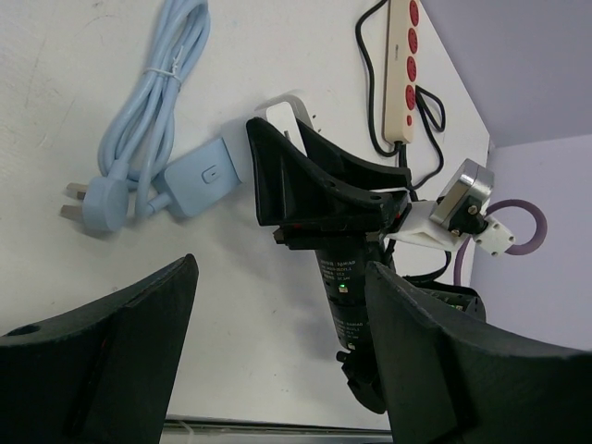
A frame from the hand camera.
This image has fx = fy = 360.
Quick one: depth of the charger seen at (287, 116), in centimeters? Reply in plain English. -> About 28.7 centimeters from the camera.
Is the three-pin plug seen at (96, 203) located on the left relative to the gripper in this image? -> yep
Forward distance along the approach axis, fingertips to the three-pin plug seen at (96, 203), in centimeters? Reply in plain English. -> Something like 7.7 centimeters.
